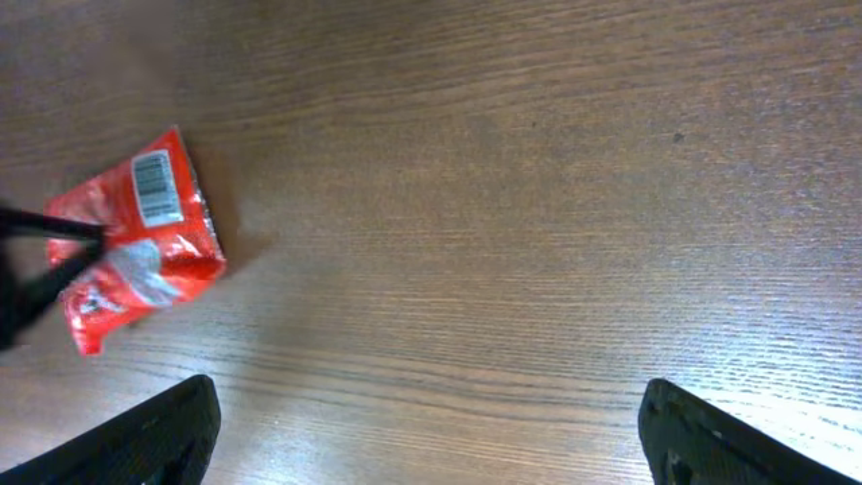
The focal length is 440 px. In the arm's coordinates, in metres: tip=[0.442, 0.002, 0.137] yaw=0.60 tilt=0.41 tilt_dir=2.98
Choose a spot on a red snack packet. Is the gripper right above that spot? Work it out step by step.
Red snack packet: at (163, 263)
Spot straight below the gripper: (509, 268)
Error right in the picture ~ -0.223 m
Error up in the picture ~ -0.011 m
Picture right, in the arm's axes = (cos(yaw), sin(yaw)) = (cos(0.60), sin(0.60)) = (0.825, 0.565)
Picture up, in the arm's axes = (-sin(yaw), cos(yaw)) = (-0.565, 0.825)
Move = error right * picture right + error up * picture up = -0.223 * (0.825, 0.565) + (-0.011) * (-0.565, 0.825) = (-0.178, -0.135) m
Target = tip + move = (0.442, 0.002) + (-0.178, -0.135) = (0.264, -0.133) m
Distance to move = sqrt((-0.178)**2 + (-0.135)**2) = 0.223 m
Lined up (within 0.02 m)? 0.223 >= 0.02, so no
